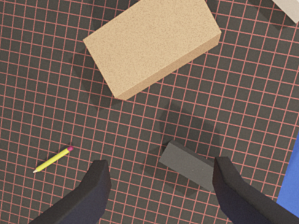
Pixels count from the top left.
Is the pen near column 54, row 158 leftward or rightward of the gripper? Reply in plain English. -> Relative to the end effector, the pen near column 54, row 158 falls on the left.
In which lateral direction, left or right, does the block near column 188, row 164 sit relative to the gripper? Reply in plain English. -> With respect to the fingers, the block near column 188, row 164 is located on the right.
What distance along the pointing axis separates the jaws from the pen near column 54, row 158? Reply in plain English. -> To be level with the pen near column 54, row 158, the gripper must still advance 265 mm.
